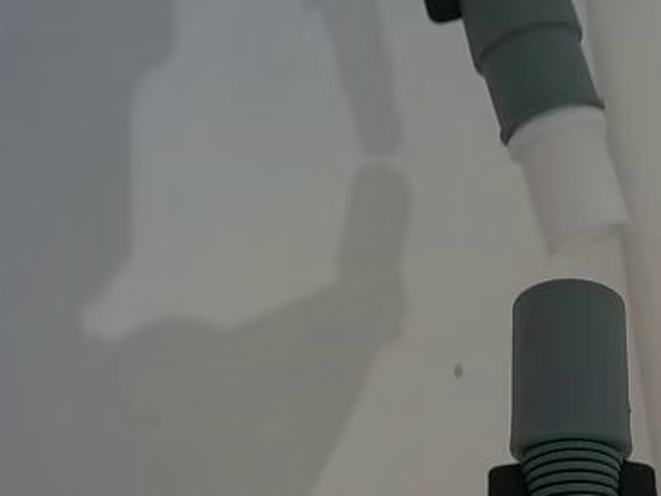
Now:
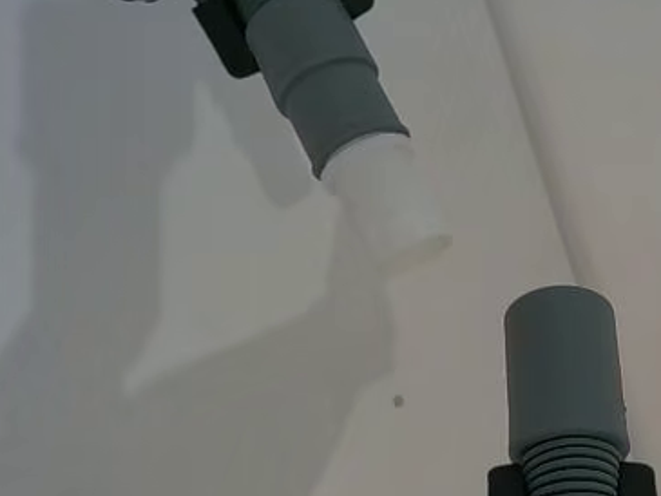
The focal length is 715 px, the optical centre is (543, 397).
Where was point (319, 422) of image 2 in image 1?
[401, 383]
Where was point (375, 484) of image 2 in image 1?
[444, 452]
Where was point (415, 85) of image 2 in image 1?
hidden
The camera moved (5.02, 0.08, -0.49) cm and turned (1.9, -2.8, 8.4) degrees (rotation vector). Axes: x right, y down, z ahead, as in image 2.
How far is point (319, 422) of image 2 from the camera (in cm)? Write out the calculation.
Same point in image 1: (401, 383)
Lens distortion: small
Corrected for the turn = (401, 383) rotated by (-1.9, 2.8, -8.4) degrees = (438, 425)
Disparity in x = 438 - 319 = 119 px
Pixels from centre = 438 - 543 = -105 px
Depth = (focal length * move right - pixels from centre * move ahead) / disparity = (715 * 5.02 - (-105) * (-0.49)) / 119 = (3589.3 - 51.45) / 119 = 3537.85 / 119 = 29.7 cm
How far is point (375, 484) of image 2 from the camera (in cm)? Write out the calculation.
Same point in image 1: (444, 452)
Lens distortion: small
Corrected for the turn = (444, 452) rotated by (-1.9, 2.8, -8.4) degrees = (490, 487)
Disparity in x = 490 - 375 = 115 px
Pixels from centre = 490 - 543 = -53 px
Depth = (focal length * move right - pixels from centre * move ahead) / disparity = (715 * 5.02 - (-53) * (-0.49)) / 115 = (3589.3 - 25.97) / 115 = 3563.33 / 115 = 31.0 cm
